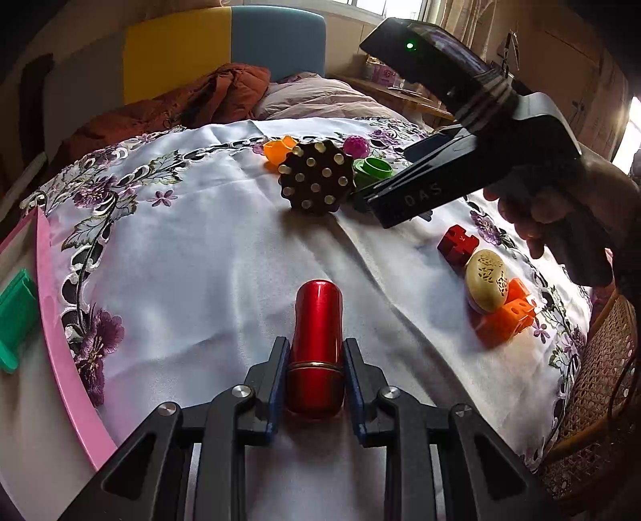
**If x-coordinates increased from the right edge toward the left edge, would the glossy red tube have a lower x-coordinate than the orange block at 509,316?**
no

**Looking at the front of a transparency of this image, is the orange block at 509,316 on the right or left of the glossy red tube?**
right

